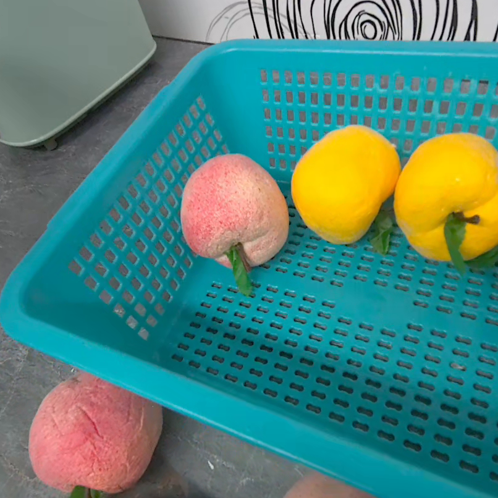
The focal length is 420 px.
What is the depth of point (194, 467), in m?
0.26
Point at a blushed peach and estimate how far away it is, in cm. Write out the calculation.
Pixel: (94, 427)
Opposite edges: (35, 415), (148, 463)
Size in pixels = sqrt((148 - 35)^2 + (463 - 415)^2) = 123 px
Physical size: about 6.4 cm
Distance from the camera = focal length * physical size / size in pixels = 420 * 6.4 / 123 = 21.9 cm
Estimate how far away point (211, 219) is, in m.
0.28
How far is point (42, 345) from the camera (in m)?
0.20
